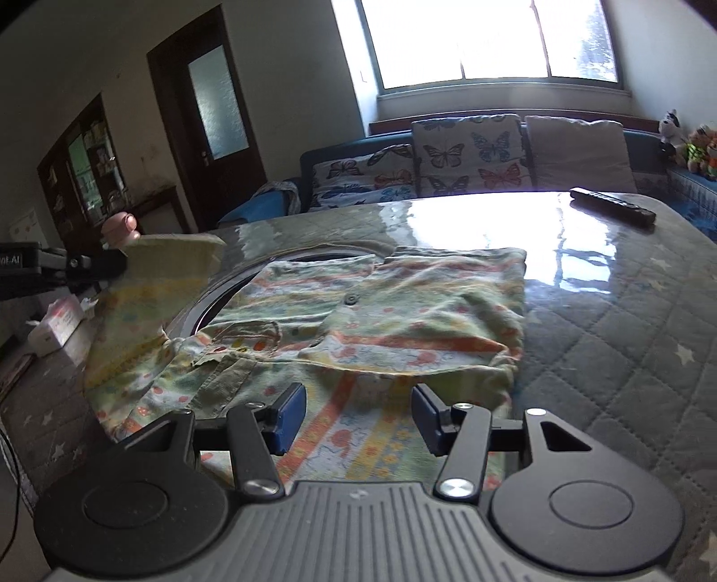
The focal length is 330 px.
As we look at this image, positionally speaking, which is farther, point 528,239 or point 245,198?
point 245,198

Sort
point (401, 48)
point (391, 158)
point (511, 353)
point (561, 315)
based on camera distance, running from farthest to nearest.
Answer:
point (401, 48)
point (391, 158)
point (561, 315)
point (511, 353)

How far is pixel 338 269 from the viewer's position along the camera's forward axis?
1.325ft

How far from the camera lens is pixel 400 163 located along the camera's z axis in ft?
5.510

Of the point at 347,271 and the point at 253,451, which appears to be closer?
the point at 253,451

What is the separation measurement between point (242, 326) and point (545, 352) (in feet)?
0.908

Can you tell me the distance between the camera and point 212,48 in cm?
186.4

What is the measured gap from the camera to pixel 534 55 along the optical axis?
1.712m

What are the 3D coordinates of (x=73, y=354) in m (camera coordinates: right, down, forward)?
(-0.457, 0.071, 0.386)

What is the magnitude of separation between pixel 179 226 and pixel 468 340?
297.4 cm

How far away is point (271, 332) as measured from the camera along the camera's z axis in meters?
0.305

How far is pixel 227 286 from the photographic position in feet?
1.467

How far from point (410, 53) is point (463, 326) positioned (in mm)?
2715

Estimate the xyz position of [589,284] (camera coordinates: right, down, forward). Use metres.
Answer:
(0.222, -0.025, 0.264)

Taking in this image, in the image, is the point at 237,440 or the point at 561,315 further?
the point at 561,315

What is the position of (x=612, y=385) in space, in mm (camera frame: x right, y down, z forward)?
(167, 50, 168)

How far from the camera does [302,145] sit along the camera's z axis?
197.6 centimetres

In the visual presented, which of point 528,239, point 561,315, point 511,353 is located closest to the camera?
point 511,353

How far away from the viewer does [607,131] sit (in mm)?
1172

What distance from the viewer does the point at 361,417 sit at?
196 mm

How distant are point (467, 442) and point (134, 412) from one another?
0.889 ft

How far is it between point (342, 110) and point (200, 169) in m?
1.462

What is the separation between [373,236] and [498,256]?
0.197 meters
